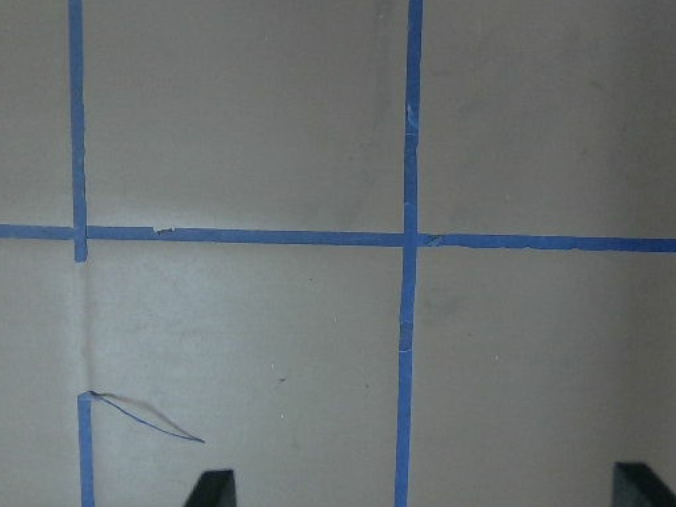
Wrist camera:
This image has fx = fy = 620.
The distance from the camera to the surface at [240, 138] is 45.7 cm.
The surface at [240, 139] is at a depth of 45.7 cm.
Of the pair the surface at [619, 491] and the surface at [24, 482], the one farther out is the surface at [24, 482].
Going straight from the surface at [35, 203] to the surface at [24, 482] covers 22.0 cm.
Between the surface at [220, 278] and the surface at [240, 139], the distance is 10.4 cm.
Seen from the camera, the surface at [220, 278] lies at a depth of 47.0 cm.
